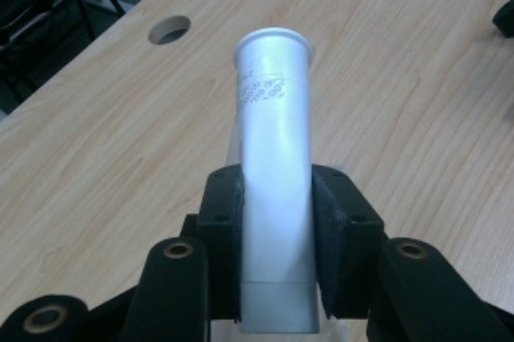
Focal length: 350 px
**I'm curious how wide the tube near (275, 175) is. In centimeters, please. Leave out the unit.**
2.0

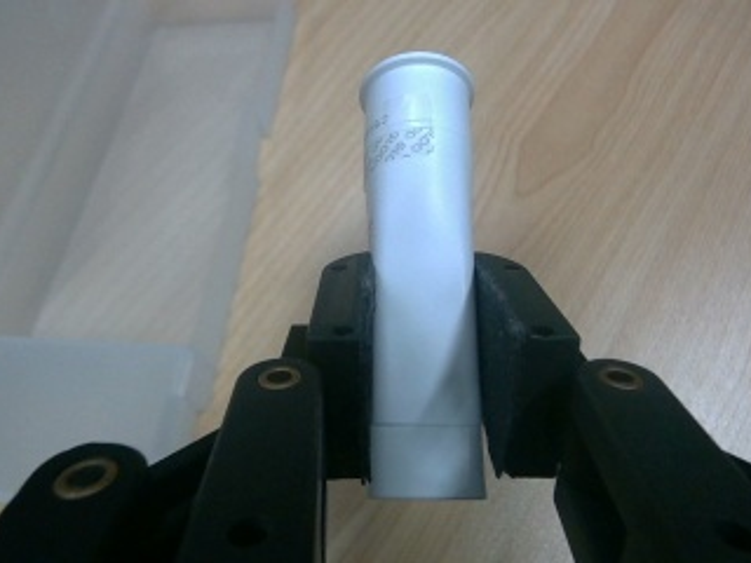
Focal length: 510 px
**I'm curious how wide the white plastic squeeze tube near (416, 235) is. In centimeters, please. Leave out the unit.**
2.0

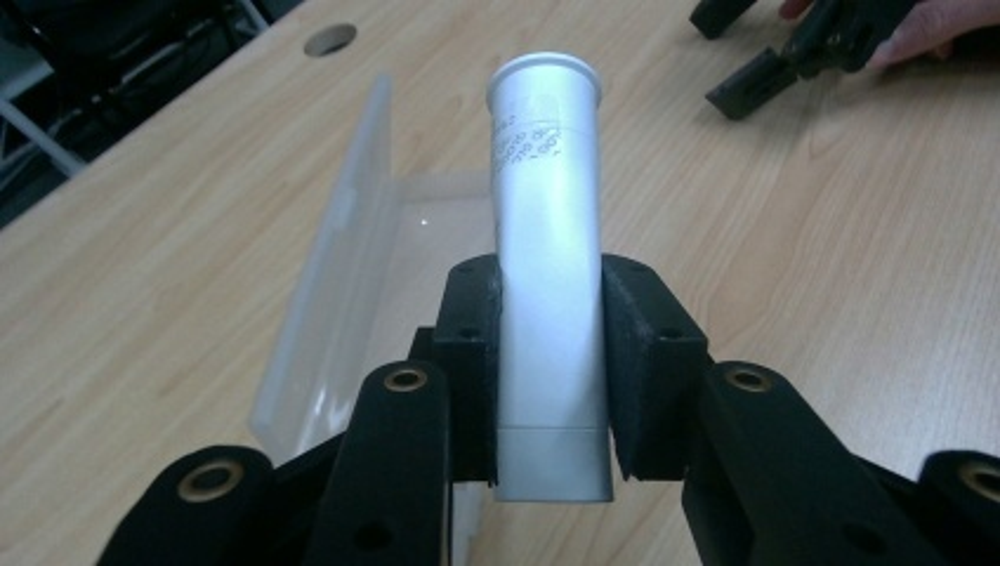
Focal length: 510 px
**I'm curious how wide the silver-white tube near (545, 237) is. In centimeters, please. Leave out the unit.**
1.9

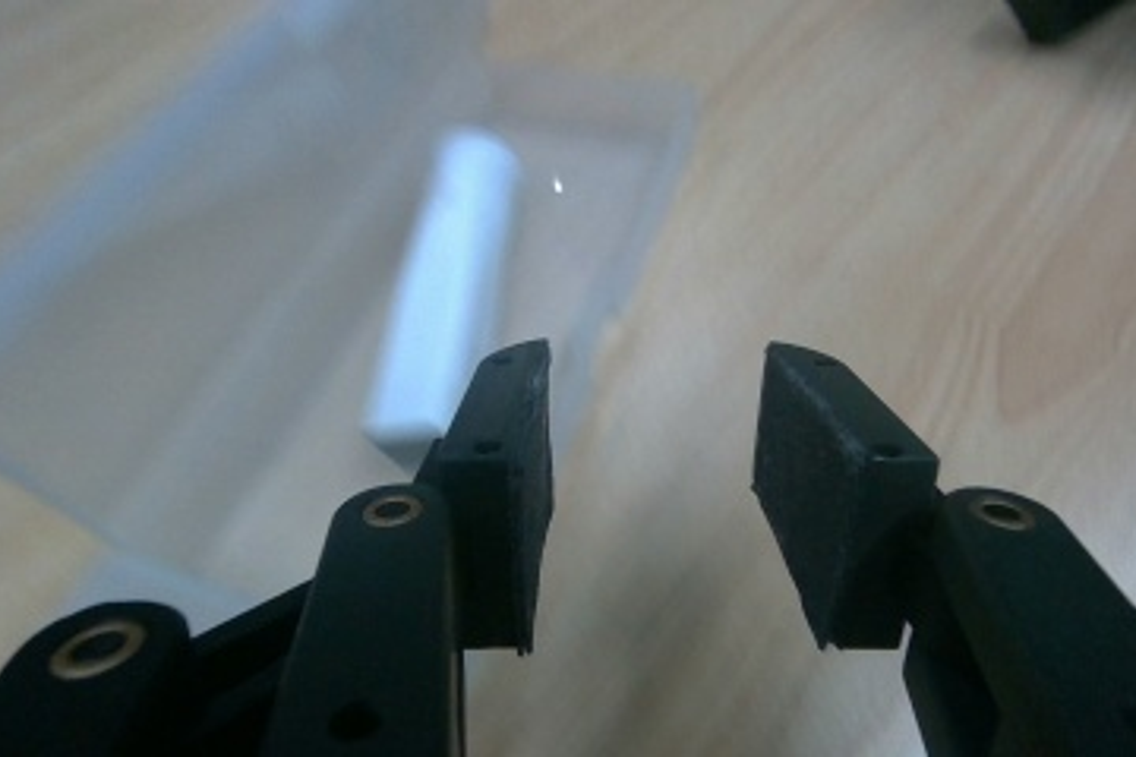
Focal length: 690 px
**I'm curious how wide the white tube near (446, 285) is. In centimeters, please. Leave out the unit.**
2.4

